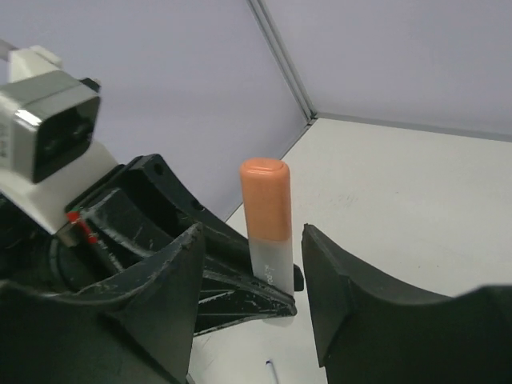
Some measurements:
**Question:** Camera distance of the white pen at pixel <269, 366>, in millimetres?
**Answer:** ~523 millimetres.

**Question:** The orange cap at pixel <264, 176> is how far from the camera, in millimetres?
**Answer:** ~140 millimetres.

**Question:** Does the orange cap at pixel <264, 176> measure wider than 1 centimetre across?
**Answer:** Yes.

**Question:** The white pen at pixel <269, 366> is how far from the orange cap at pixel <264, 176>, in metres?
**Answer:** ~0.485 metres.

